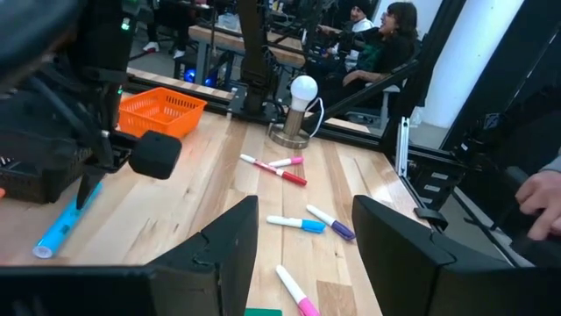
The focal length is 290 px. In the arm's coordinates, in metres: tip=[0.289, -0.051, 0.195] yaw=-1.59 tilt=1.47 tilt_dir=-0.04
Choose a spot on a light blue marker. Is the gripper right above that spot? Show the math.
Light blue marker: at (51, 241)
Spot straight below the gripper: below the image
Error right in the image ≈ -0.211 m
Error up in the image ≈ 0.128 m
Image right, in the arm's axes = (cos(yaw), sin(yaw)) = (cos(-1.59), sin(-1.59)) = (-0.019, -1.000)
Image up, in the arm's axes = (-sin(yaw), cos(yaw)) = (1.000, -0.019)
Move = error right × image right + error up × image up = -0.211 × (-0.019, -1.000) + 0.128 × (1.000, -0.019) = (0.132, 0.209) m
Target = tip + move = (0.289, -0.051) + (0.132, 0.209) = (0.421, 0.158) m
Length of the move = √(0.132² + 0.209²) = 0.247 m
Lined up (within 0.02 m)? 0.247 ≥ 0.02, so no
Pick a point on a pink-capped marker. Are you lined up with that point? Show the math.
Pink-capped marker: at (293, 289)
Spot straight below the gripper: below the image
Error right in the image ≈ 0.042 m
Error up in the image ≈ 0.131 m
Image right, in the arm's axes = (cos(yaw), sin(yaw)) = (cos(-1.59), sin(-1.59)) = (-0.019, -1.000)
Image up, in the arm's axes = (-sin(yaw), cos(yaw)) = (1.000, -0.019)
Move = error right × image right + error up × image up = 0.042 × (-0.019, -1.000) + 0.131 × (1.000, -0.019) = (0.130, -0.044) m
Target = tip + move = (0.289, -0.051) + (0.130, -0.044) = (0.419, -0.095) m
Length of the move = √(0.130² + (-0.044)²) = 0.137 m
Lined up (within 0.02 m)? 0.137 ≥ 0.02, so no
